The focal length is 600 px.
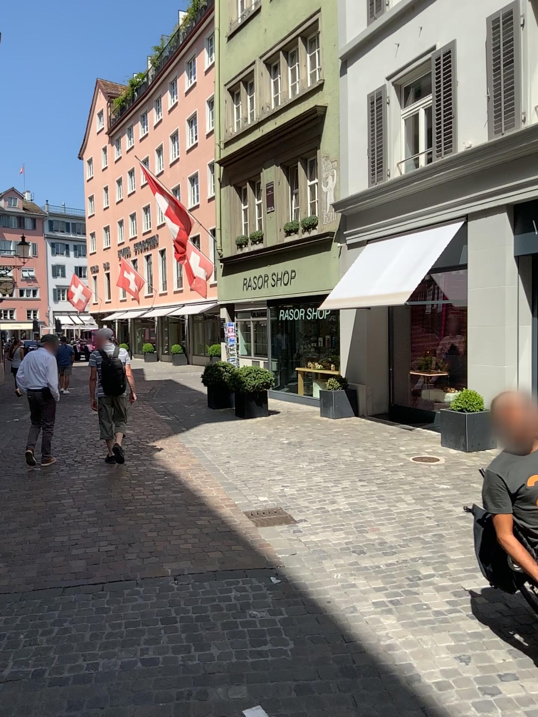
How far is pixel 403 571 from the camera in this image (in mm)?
4004

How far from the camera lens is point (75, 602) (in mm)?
3592

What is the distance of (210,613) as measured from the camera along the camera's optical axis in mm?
3428

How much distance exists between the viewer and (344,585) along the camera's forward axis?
381 cm

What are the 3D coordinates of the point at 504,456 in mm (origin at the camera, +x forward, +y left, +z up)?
(3168, -1242, -531)

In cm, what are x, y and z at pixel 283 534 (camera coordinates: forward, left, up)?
(469, -10, -140)

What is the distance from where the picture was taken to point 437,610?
3455 millimetres

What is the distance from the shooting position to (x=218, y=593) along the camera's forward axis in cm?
369

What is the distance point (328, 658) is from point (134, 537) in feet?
7.05

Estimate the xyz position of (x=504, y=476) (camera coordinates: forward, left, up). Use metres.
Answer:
(3.10, -1.22, -0.62)

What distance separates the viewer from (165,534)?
15.5 ft

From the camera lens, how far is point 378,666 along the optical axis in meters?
2.90

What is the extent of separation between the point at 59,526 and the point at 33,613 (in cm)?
147

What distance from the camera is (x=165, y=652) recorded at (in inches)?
119
